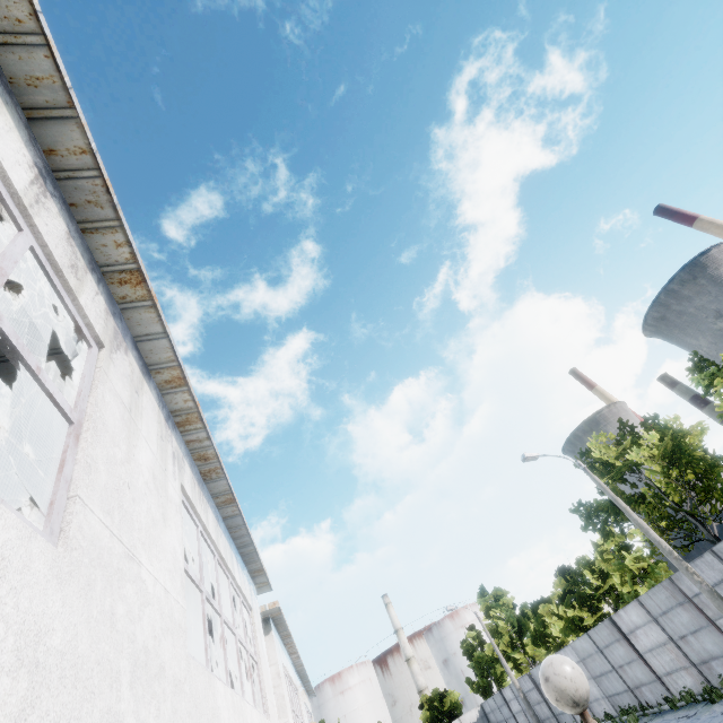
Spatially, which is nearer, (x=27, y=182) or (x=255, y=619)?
(x=27, y=182)

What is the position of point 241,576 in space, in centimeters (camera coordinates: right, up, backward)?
(-275, -492, -827)

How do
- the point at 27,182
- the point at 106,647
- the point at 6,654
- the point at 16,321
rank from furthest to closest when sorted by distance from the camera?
the point at 16,321
the point at 27,182
the point at 106,647
the point at 6,654

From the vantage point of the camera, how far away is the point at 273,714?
7.87 metres

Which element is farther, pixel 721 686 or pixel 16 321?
pixel 721 686

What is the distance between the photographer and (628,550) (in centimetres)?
2509

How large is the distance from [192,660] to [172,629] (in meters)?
0.65

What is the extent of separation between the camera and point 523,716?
1265 inches

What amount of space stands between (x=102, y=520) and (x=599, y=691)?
32.2m

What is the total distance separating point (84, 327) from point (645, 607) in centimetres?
2533

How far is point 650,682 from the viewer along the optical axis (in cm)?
1866

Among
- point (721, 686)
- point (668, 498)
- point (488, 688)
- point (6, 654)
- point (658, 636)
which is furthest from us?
point (488, 688)

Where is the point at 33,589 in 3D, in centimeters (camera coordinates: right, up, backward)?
(-162, -112, -178)

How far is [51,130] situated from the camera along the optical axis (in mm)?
3195

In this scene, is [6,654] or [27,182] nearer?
[6,654]

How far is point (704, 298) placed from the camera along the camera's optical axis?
75.4 meters

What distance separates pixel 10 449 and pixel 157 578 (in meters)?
2.49

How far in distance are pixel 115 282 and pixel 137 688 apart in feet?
12.4

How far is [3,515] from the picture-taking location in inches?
67.4

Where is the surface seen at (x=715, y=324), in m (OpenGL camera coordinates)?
(72.50, 7.52, -74.00)

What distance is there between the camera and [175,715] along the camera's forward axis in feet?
9.85

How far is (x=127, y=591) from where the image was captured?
2723mm

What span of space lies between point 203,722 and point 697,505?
23344mm
